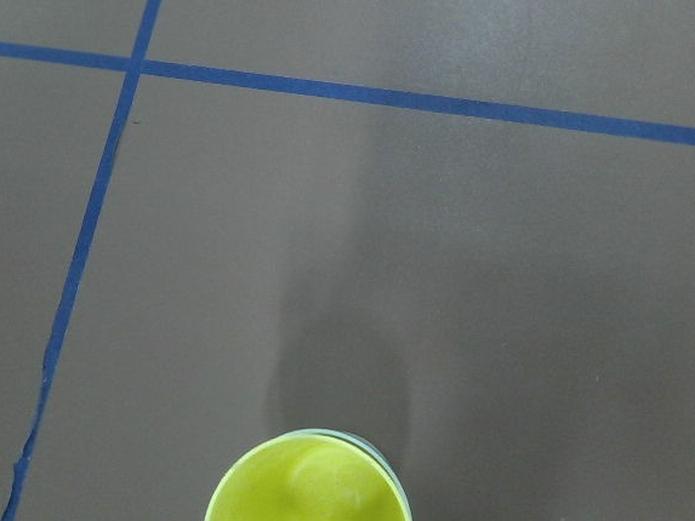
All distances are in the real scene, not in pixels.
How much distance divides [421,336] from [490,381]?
44 millimetres

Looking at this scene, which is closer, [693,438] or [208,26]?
[693,438]

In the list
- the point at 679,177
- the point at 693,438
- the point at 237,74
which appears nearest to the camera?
the point at 693,438

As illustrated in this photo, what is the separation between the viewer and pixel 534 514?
29.3cm

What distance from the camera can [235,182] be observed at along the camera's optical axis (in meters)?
0.34

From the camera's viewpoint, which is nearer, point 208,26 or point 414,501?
point 414,501

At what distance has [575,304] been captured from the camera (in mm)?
309

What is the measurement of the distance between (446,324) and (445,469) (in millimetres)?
78

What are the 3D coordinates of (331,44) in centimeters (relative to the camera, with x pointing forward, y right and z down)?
(35.1, -1.0, -13.6)

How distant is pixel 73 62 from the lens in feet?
1.21

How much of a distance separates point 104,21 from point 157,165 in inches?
4.44

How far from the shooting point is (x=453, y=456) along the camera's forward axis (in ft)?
0.99

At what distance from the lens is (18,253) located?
0.35m

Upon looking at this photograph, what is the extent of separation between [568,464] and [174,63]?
334 mm

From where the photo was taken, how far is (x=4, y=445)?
329 millimetres

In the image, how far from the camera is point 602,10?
0.34m

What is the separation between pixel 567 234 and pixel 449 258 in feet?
0.22

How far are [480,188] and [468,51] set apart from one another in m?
0.09

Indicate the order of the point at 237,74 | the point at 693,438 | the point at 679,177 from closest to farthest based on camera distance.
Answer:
the point at 693,438 → the point at 679,177 → the point at 237,74

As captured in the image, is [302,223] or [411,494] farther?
[302,223]

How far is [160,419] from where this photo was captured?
322 millimetres

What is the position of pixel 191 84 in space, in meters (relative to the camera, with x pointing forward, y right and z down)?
(0.357, -0.100, -0.113)

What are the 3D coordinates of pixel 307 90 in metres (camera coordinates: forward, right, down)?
(0.348, -0.025, -0.106)
